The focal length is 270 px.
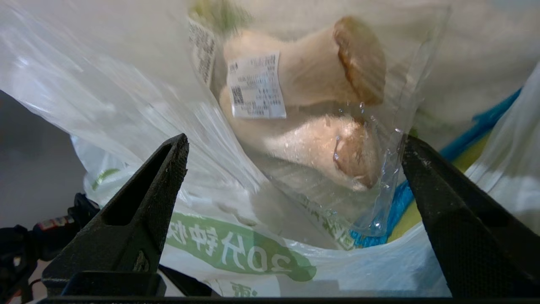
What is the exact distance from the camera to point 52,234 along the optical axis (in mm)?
570

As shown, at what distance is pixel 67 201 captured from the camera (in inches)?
30.63

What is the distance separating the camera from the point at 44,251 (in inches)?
21.94

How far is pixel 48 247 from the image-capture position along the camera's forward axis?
560mm

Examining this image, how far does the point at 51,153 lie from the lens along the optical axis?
73.1 centimetres
